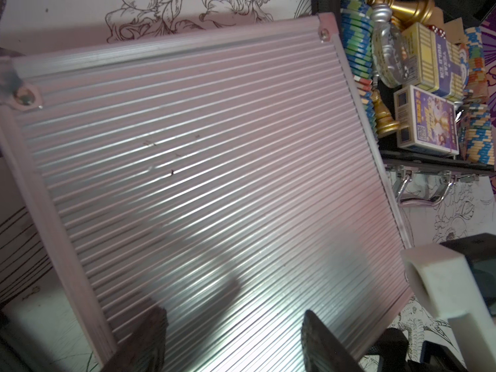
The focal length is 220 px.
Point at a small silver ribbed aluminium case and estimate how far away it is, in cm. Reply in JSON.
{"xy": [189, 151], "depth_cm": 11.1}
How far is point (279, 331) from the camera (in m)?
0.12
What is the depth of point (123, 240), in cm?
9.6
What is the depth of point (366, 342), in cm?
14.7
